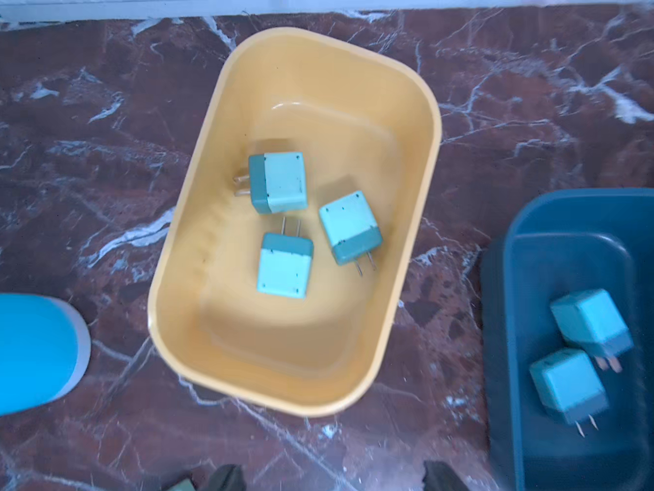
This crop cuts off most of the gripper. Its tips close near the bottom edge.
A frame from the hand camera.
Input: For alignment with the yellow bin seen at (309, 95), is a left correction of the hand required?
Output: yes
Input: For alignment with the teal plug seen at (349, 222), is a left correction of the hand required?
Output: no
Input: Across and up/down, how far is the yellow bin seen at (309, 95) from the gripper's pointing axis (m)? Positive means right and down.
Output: (-0.019, -0.102)
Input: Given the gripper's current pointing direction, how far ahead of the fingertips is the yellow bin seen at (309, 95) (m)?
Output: 0.267
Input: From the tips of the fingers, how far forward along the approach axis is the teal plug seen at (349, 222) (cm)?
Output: 20.0
